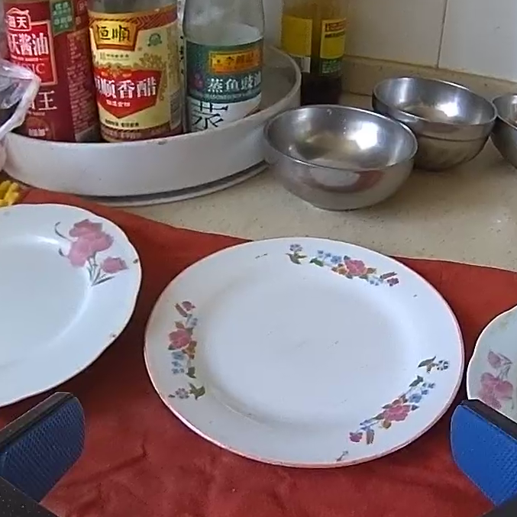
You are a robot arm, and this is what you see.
Question: Tell me the width of the plate seen at (292, 350) in the real world. I need it in centimeters. Tell me briefly.
Answer: Approximately 16.8 cm.

Question: Estimate how far the plate seen at (292, 350) lies from the red cloth seen at (148, 488) in the physical scene. I need it in centimeters. Tell me briefly.
Answer: approx 11.0 cm

Question: Camera distance of the plate seen at (292, 350) in centimeters? Tell me briefly.
Answer: 30.9 cm.

Question: What depth does the camera see the red cloth seen at (148, 488) at in centimeters? Tell me briefly.
Answer: The camera is 24.1 cm from the red cloth seen at (148, 488).

Question: What is the depth value of the steel bowl seen at (339, 136) in centimeters? Tell me briefly.
Answer: Depth: 44.7 cm.

